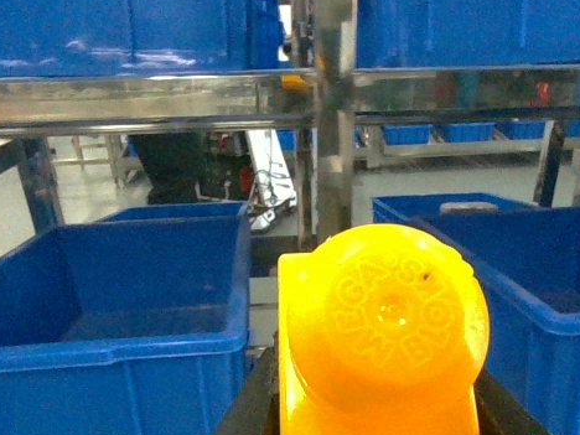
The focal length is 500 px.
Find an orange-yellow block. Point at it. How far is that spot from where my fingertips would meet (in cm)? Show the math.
Where the fingertips would meet: at (360, 368), depth ≈ 10.0 cm
Orange-yellow block: at (387, 357), depth ≈ 6.5 cm
Forward = object depth − fingertip depth = 6.5 − 10.0 = -3.5 cm
Right of the fingertips ≈ 0.0 cm
Down from the fingertips ≈ -0.9 cm
Straight-line distance = √(forward² + right² + down²) = √((-3.5)² + 0.0² + (-0.9)²) = 3.6 cm
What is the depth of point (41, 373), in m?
0.444
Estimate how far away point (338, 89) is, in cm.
49.0
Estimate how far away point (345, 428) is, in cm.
7.1
